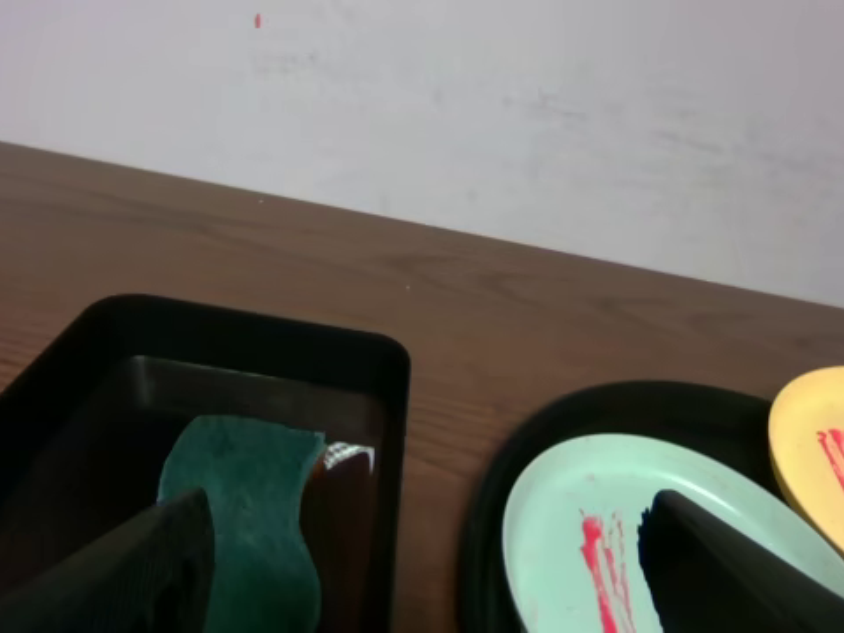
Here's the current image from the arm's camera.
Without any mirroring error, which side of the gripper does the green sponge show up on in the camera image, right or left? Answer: Left.
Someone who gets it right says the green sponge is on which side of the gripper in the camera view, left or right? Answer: Left.
